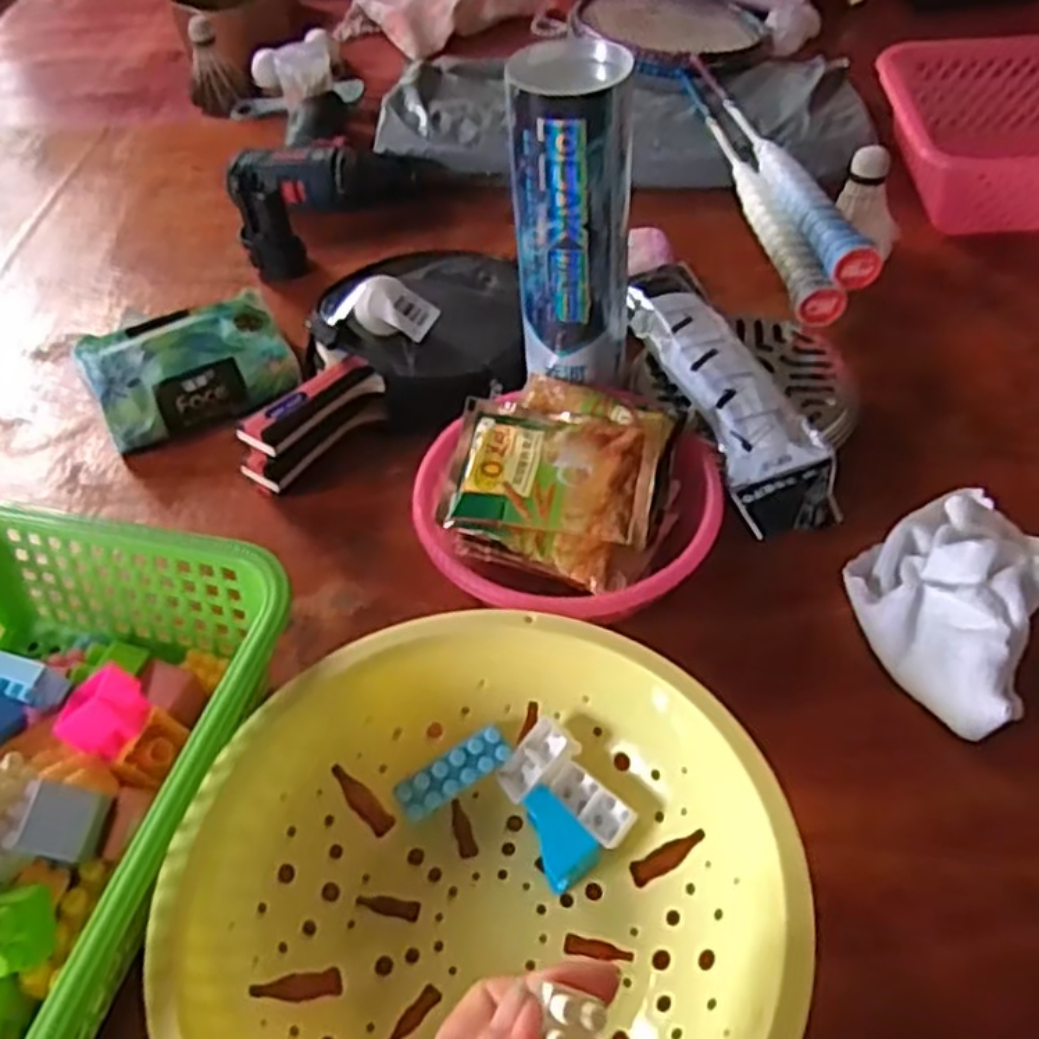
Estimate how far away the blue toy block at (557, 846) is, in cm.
42.5
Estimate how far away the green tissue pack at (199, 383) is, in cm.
64.5
